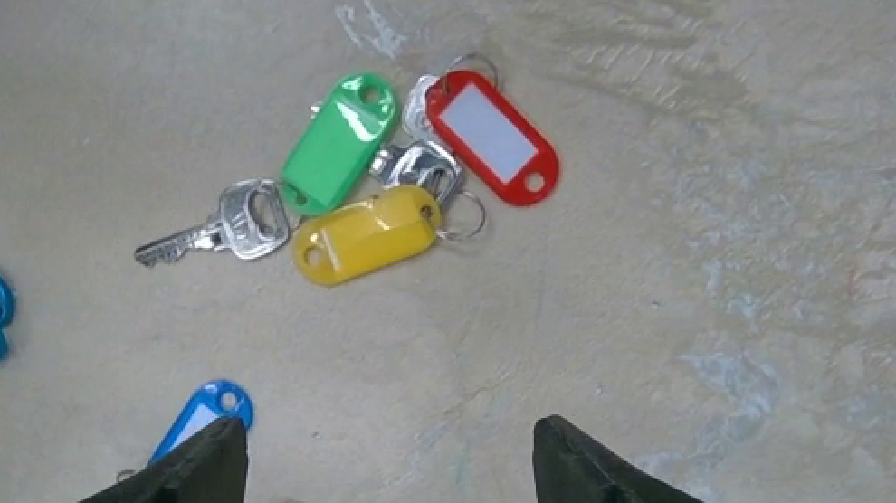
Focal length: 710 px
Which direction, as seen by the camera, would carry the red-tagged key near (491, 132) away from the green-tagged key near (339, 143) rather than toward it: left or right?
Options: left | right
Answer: right
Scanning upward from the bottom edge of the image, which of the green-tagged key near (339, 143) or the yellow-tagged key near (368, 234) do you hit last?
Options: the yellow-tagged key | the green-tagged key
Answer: the green-tagged key
